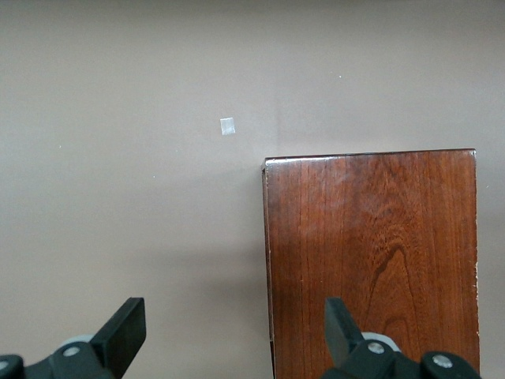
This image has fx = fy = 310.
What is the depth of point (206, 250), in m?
0.577
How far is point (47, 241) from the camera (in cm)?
57.1
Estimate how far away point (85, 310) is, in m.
0.578
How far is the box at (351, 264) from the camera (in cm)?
38.2
